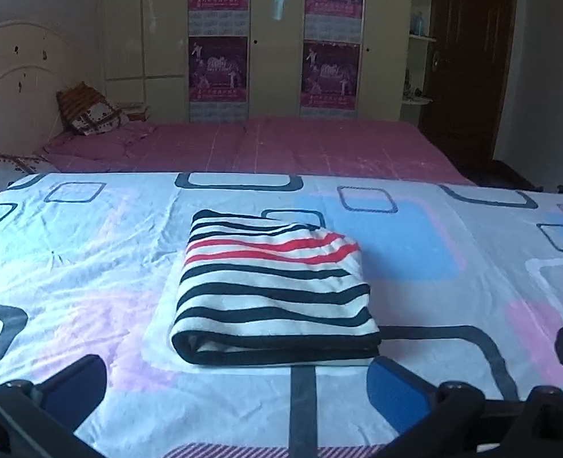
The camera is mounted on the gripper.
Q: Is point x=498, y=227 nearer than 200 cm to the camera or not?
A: yes
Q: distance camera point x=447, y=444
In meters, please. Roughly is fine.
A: Close to 0.07 m.
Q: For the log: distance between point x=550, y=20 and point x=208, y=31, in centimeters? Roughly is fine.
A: Looks like 270 cm.
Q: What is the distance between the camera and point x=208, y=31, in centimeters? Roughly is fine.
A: Roughly 255 cm from the viewpoint.
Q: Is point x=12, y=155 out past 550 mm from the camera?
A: yes
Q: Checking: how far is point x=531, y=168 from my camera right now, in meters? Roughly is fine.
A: Looks like 3.15 m.
